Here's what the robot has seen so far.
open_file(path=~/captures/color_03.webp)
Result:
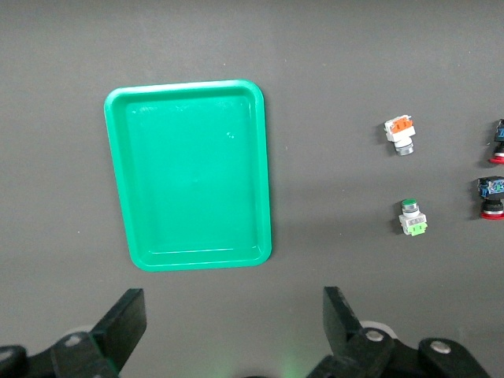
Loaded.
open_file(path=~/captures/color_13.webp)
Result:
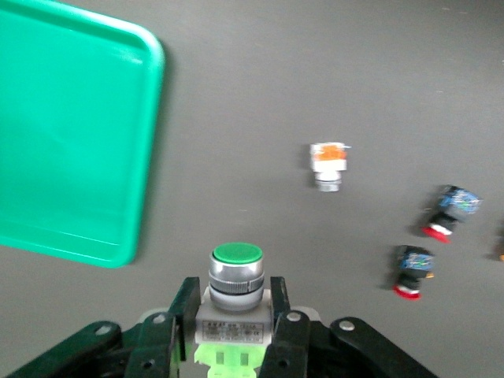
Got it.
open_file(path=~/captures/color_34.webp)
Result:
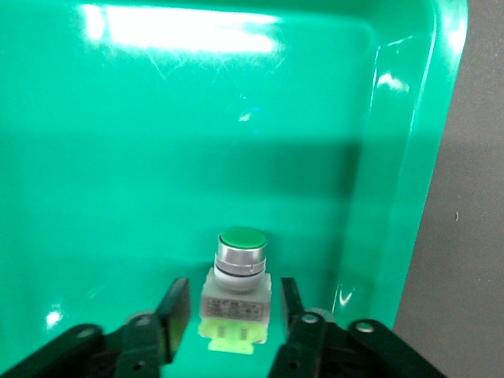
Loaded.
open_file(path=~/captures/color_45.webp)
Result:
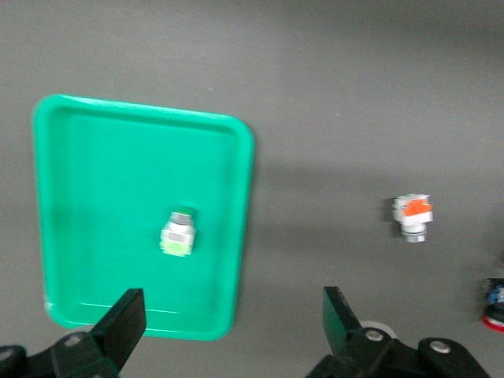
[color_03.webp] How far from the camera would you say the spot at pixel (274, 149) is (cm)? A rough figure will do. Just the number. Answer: 55
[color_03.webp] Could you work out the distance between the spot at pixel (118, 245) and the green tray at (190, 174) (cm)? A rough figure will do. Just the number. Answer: 21
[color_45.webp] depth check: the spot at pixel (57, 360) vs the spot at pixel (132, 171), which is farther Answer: spot at pixel (132, 171)
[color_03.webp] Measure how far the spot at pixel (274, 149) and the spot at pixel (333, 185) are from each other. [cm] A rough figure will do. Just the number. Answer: 13
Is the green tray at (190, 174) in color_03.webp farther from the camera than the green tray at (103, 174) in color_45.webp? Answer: Yes.
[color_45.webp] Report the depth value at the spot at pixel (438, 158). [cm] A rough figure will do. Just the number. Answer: 42
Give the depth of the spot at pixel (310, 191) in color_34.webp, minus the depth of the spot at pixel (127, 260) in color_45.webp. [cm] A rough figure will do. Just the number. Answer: -28
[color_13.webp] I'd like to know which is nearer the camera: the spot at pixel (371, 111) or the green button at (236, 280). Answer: green button at (236, 280)
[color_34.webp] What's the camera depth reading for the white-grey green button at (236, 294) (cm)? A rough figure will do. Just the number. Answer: 15
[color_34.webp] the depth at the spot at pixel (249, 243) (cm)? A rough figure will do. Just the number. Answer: 16
